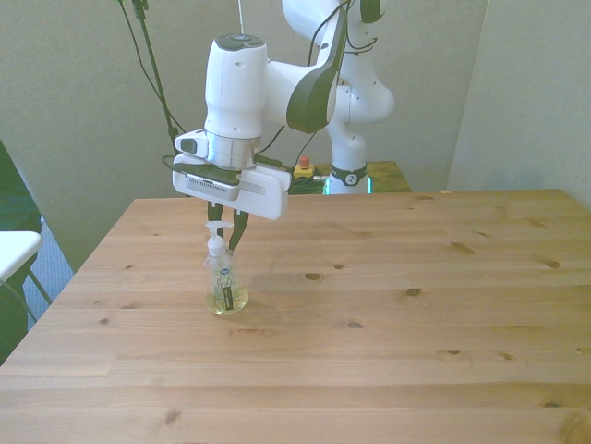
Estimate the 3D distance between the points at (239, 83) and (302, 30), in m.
0.271
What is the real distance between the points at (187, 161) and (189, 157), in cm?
1.5
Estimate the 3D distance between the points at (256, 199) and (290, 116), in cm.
13.9
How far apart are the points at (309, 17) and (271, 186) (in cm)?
32.1
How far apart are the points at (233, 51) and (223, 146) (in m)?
0.127
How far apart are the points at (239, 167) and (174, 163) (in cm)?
12.2
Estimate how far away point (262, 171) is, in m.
0.555
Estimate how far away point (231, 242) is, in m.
0.638
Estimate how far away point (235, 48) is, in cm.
47.1
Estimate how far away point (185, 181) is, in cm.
60.6
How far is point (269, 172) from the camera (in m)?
0.556
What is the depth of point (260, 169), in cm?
56.0
